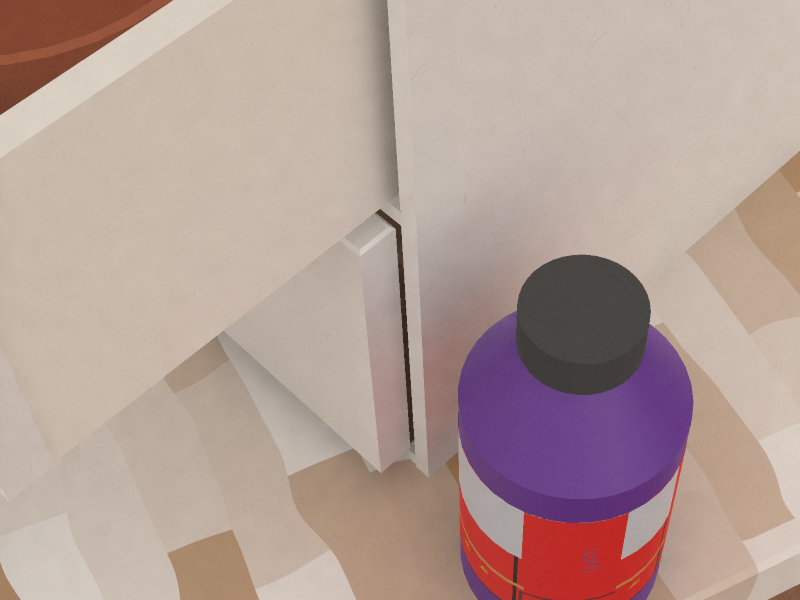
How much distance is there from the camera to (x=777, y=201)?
1.717 feet

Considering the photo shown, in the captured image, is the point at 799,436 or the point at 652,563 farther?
the point at 799,436

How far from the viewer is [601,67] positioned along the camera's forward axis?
0.388 metres

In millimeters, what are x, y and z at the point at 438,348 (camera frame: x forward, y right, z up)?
(418, 10, -13)

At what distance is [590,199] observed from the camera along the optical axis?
0.432 m

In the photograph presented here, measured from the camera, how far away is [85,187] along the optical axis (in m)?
0.288

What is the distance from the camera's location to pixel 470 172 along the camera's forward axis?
0.371m

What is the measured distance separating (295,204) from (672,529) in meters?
0.175

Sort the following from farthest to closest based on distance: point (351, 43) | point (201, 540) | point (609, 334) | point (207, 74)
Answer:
point (201, 540) → point (609, 334) → point (351, 43) → point (207, 74)

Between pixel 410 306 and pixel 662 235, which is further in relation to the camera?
pixel 662 235

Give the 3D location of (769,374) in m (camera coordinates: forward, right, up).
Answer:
(0.485, 0.114, -0.023)

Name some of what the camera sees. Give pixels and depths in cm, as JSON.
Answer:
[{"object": "bottle", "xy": [570, 440], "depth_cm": 36.2}]

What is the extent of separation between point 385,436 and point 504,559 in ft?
0.193

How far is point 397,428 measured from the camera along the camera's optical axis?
451mm

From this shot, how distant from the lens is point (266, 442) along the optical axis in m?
0.478

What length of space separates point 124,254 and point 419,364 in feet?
0.419

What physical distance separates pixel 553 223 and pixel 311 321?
0.071m

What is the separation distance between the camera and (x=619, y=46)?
38.8cm
